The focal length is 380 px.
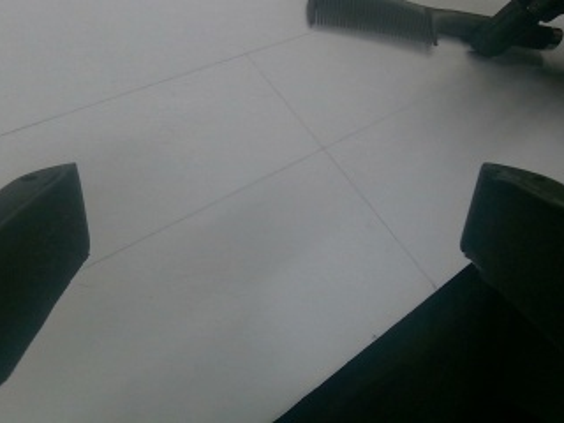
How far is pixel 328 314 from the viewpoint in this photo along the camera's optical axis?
0.202 m

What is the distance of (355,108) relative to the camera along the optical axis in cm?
27.4

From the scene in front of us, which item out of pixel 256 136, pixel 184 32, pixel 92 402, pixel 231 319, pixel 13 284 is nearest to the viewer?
pixel 13 284

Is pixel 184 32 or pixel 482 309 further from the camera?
pixel 184 32

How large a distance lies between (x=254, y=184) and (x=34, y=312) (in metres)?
0.168

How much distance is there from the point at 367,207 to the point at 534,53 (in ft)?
0.833

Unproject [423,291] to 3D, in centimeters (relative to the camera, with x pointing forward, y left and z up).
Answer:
(22.3, -7.9, -4.5)

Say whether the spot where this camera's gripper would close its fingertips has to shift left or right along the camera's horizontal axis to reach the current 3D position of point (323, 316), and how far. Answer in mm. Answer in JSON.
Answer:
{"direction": "right", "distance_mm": 25}

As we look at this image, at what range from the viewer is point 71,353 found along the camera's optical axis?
0.161m

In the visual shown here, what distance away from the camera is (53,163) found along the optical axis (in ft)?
0.651

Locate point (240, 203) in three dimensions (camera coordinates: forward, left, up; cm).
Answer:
(21.7, 2.4, 0.5)

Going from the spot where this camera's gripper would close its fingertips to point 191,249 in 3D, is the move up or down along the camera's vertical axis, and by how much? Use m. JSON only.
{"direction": "down", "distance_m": 0.024}

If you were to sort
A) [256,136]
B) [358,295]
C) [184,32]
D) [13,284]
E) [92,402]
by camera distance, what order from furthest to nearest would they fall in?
[184,32]
[256,136]
[358,295]
[92,402]
[13,284]

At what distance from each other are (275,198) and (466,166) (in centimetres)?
14.2

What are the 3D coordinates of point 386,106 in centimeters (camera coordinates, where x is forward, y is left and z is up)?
(28.3, -7.5, 7.6)

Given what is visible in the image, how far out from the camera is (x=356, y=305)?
208 mm

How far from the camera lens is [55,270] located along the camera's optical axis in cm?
7.0

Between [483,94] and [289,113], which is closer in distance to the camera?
[289,113]

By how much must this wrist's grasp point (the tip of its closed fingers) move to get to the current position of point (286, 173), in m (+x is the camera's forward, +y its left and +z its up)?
(0.127, -0.006, 0.019)

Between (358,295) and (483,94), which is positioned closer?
(358,295)

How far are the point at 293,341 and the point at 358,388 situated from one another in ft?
0.126

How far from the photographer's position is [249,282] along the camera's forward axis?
0.649 ft

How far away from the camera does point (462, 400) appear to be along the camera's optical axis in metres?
0.199

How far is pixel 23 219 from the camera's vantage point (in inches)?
2.39

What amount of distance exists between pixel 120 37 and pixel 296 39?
128 mm

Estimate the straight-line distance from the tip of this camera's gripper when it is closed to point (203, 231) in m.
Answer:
0.105
